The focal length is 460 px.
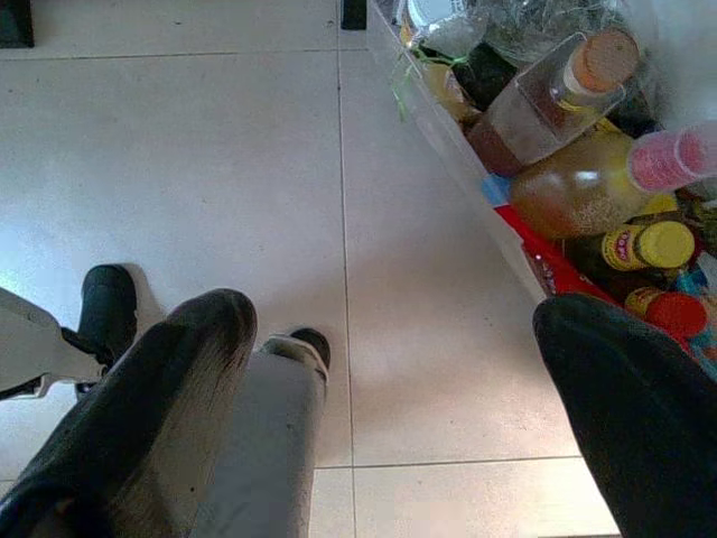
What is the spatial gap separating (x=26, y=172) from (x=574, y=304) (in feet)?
2.458

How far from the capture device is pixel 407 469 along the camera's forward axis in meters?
0.640

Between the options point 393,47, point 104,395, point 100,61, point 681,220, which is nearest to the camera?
point 104,395

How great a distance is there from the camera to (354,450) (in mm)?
639

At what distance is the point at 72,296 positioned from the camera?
2.082ft

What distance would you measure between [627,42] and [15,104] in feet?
2.395

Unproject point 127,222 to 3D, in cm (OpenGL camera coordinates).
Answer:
(-32.3, 5.7, -62.9)

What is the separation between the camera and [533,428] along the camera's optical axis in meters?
0.638

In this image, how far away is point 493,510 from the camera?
642 millimetres

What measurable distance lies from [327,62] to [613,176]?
1.423 ft

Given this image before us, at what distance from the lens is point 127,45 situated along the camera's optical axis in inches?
24.43

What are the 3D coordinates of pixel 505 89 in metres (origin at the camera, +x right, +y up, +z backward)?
(0.119, 0.142, -0.368)

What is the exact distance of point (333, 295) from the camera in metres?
0.635

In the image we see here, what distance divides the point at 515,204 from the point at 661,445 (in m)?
0.364

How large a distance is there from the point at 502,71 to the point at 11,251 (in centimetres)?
67.4

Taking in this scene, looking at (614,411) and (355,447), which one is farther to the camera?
(355,447)

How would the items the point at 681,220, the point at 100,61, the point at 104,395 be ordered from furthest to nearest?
the point at 100,61 > the point at 681,220 > the point at 104,395

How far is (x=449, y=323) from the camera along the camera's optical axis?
2.093ft

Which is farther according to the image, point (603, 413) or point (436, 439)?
point (436, 439)

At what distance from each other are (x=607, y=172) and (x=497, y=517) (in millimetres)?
532

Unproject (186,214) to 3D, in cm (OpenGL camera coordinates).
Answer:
(-24.0, 6.7, -63.0)

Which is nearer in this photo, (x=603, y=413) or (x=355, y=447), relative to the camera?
(x=603, y=413)

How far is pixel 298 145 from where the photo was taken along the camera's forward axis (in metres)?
0.629
